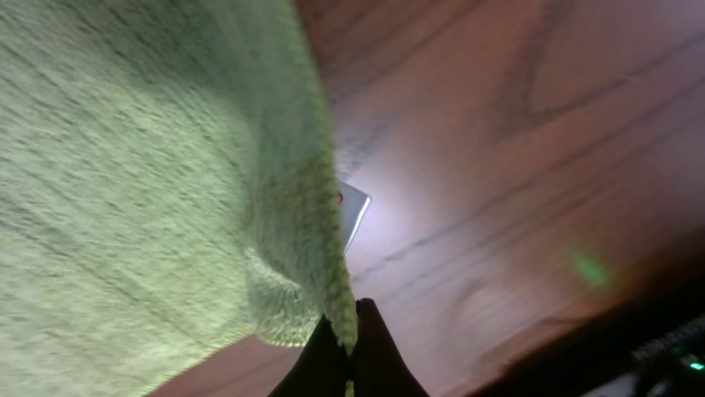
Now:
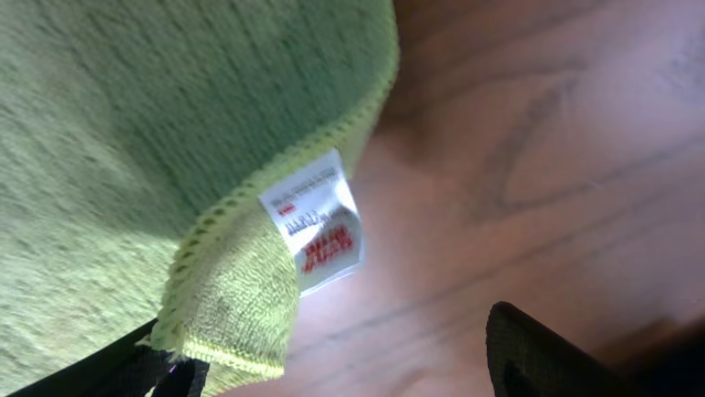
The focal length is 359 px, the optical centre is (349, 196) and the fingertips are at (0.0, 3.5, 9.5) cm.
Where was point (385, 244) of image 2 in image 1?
[416, 170]
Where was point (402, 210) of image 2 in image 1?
[428, 136]
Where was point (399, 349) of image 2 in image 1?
[453, 263]
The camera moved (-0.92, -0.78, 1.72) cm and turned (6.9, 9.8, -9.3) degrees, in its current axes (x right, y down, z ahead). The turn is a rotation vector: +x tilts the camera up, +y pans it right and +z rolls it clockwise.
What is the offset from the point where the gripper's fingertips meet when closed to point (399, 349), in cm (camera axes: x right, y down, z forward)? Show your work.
In image 1: (453, 263)
Lens distortion: small
Without the rotation = (453, 263) rotated by (-6.9, -9.8, 9.3) degrees = (376, 317)
Disparity in y = 317 − 349 = -32 px
Pixels from centre = 317 − 196 = 121 px
Depth = (focal length × move down − pixels from centre × move ahead) ÷ disparity = (359 × (-0.78) − 121 × 1.72) ÷ (-32) = (-280.02 − 208.12) ÷ (-32) = -488.14 ÷ (-32) = 15.3 cm
Right of the camera = (x − centre x) × depth ÷ focal length = (399 − 349) × 15.3 ÷ 359 = 2.1 cm
Down from the camera = (y − centre y) × depth ÷ focal length = (349 − 196) × 15.3 ÷ 359 = 6.5 cm
Offset = (right, down, depth) − fingertips = (2.1, 6.5, 15.3) − (0.0, 3.5, 9.5) = (2.1, 3.0, 5.8) cm
Would the fingertips close on that exact spot? no
